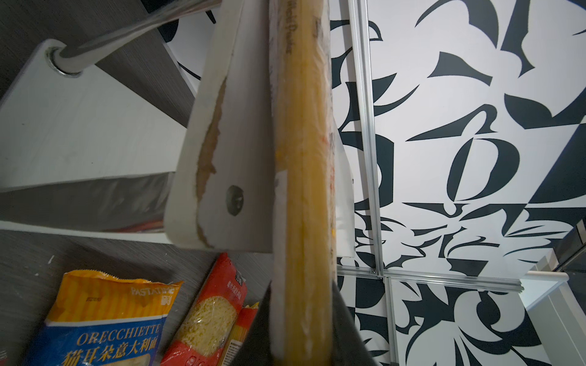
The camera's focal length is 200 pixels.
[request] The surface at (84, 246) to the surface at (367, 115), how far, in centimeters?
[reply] Roughly 55.1 centimeters in a straight line.
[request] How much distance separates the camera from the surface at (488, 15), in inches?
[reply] Around 12.9 inches.
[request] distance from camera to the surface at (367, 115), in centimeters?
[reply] 47.5 centimeters, roughly.
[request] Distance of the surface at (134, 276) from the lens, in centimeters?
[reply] Depth: 35.5 centimeters.
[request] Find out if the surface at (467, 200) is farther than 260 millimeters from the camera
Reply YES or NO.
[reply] YES
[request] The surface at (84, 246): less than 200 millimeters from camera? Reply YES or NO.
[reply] NO
